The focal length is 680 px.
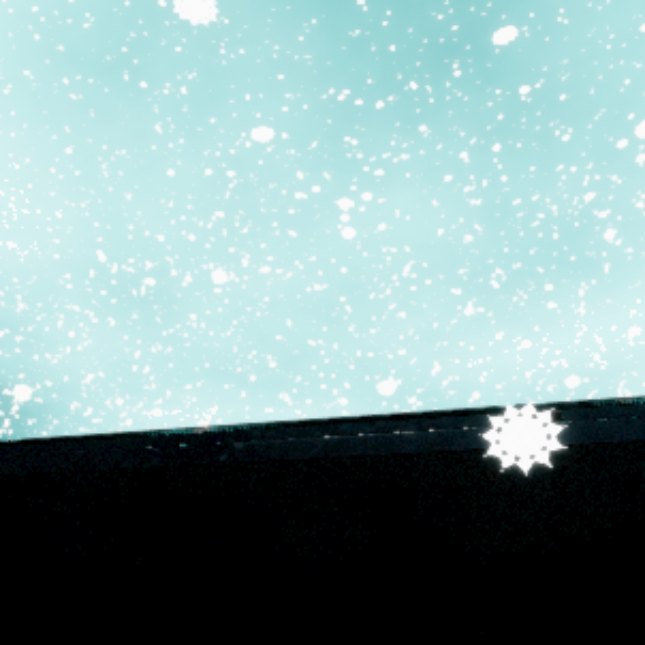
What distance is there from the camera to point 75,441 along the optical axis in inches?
152

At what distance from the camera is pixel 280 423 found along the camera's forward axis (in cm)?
367

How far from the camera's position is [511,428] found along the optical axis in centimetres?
147

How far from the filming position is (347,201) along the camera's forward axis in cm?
897

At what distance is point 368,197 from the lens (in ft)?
29.4
